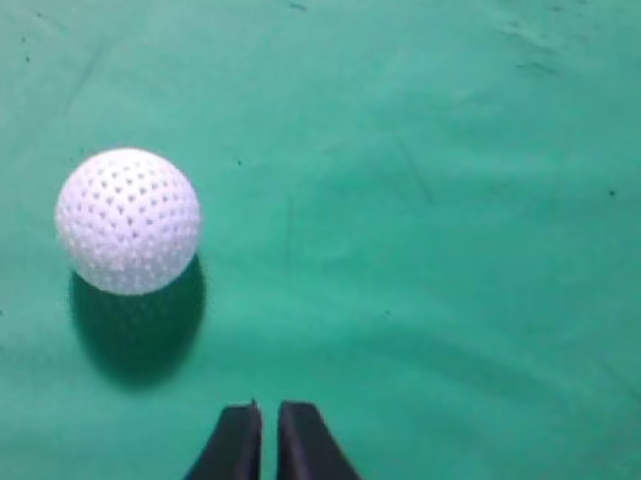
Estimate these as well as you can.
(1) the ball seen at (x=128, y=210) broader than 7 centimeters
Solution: nope
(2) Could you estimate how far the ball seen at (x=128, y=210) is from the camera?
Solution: 182 millimeters
